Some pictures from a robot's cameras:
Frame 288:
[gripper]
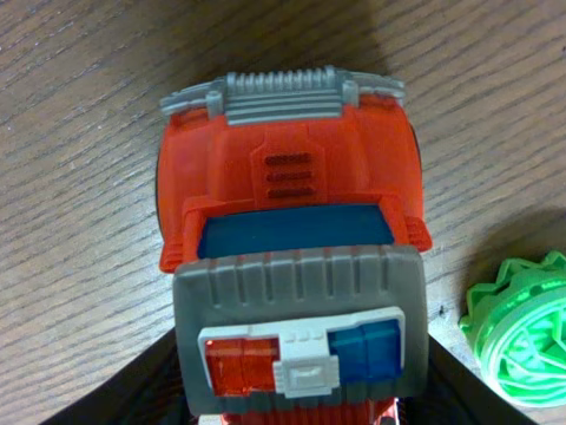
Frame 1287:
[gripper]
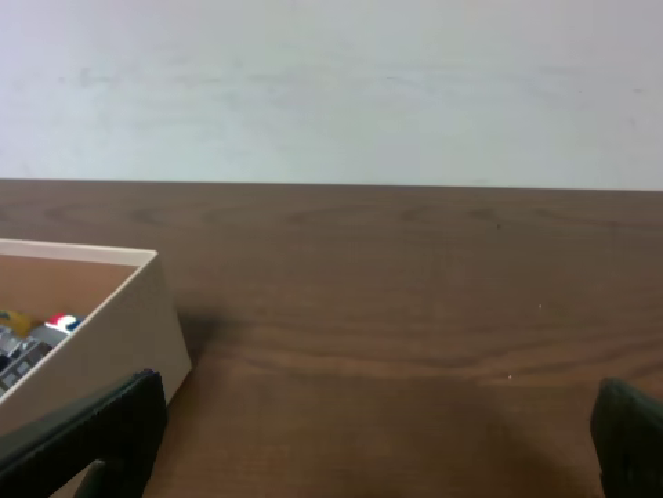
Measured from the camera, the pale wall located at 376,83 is 53.3cm away.
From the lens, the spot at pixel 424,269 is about 43.4cm away.
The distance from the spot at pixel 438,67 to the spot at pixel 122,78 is 39.0cm.
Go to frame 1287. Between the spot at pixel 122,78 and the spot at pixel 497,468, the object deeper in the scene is the spot at pixel 122,78.
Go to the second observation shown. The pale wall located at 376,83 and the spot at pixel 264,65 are 13.5cm apart.
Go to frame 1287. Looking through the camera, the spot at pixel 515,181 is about 57.5cm away.
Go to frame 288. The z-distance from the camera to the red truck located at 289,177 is 7.5cm.
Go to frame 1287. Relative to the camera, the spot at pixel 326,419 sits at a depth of 29.5cm.
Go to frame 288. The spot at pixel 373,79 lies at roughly 8.6cm from the camera.
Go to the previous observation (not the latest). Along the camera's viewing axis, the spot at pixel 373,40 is 10.0cm out.
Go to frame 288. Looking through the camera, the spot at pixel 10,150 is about 11.4cm away.
